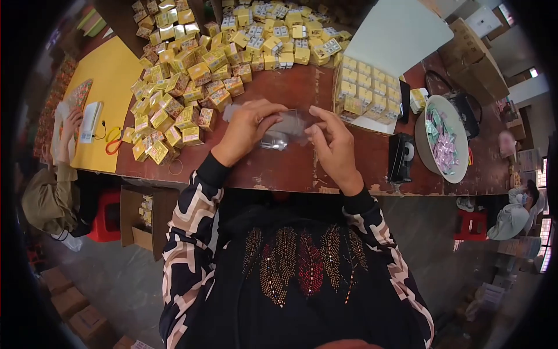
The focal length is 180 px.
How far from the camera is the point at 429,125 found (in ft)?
1.591

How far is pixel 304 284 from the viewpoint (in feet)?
0.676

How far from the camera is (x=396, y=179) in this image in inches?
18.79

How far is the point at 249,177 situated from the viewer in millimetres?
460

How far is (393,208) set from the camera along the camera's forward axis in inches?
49.15

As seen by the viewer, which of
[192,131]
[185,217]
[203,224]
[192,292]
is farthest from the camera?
[192,131]

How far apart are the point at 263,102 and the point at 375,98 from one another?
32.4cm

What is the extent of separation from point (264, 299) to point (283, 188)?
0.996 feet

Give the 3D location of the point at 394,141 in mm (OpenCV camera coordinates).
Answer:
(336, -103, 483)

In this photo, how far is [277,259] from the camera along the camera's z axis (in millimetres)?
242

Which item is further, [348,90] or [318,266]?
[348,90]

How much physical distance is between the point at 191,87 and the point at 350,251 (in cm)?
49.3

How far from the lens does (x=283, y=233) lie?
0.292m

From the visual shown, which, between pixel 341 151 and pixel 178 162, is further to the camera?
pixel 178 162

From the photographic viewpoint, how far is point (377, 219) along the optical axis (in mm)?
348

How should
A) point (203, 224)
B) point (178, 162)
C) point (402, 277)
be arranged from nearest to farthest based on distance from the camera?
point (402, 277) < point (203, 224) < point (178, 162)

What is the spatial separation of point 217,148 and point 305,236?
22.2 cm

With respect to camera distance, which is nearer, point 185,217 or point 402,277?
point 402,277

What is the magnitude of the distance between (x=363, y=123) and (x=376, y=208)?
11.00 inches

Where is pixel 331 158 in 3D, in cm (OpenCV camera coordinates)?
(7.4, -2.7, 30.0)

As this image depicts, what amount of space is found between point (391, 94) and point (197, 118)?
0.553 metres

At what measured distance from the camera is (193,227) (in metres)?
0.309

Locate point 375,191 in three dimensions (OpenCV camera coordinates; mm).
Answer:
(267, 51, 497)
